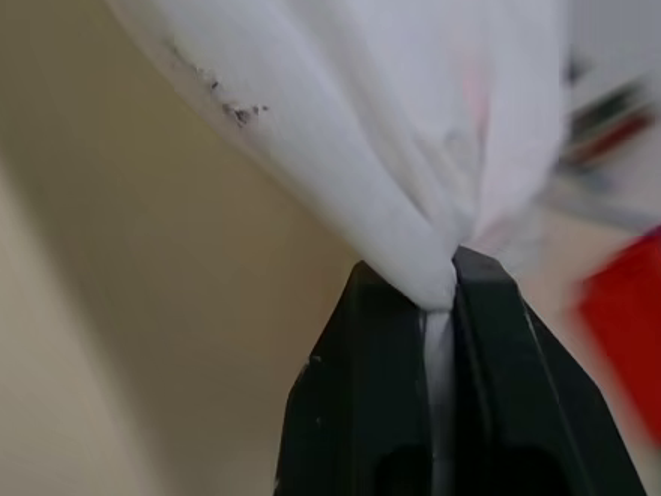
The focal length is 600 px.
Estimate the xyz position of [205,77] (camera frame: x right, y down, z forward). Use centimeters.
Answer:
(-1.4, -1.9, 6.3)

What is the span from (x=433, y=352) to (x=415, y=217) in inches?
0.65

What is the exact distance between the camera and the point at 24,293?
0.504 ft

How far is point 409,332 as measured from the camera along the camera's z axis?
2.65 inches

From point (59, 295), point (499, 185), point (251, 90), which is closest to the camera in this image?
point (251, 90)

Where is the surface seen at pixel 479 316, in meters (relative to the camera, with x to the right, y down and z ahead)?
(0.017, 0.008, 0.068)

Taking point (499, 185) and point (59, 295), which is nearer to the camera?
point (499, 185)

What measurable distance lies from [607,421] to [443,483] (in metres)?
0.019

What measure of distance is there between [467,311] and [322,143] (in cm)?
2.6

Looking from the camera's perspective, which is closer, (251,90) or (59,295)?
(251,90)

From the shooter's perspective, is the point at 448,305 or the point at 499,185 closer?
the point at 448,305

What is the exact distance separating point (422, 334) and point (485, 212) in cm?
3.1

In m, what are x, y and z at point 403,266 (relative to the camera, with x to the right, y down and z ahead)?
(0.009, 0.002, 0.069)

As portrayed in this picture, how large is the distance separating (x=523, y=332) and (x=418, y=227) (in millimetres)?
17

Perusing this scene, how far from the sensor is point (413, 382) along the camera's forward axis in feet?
0.205

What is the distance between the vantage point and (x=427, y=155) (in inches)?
3.11

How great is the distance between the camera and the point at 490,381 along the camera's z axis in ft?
0.206

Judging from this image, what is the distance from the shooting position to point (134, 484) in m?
0.154

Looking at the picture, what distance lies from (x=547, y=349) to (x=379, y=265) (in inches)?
0.85

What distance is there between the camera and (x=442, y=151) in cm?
8.2

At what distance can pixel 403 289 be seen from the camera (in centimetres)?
7.0

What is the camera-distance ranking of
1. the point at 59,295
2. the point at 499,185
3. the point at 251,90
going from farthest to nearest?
the point at 59,295
the point at 499,185
the point at 251,90

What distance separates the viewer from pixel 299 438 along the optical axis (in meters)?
0.062
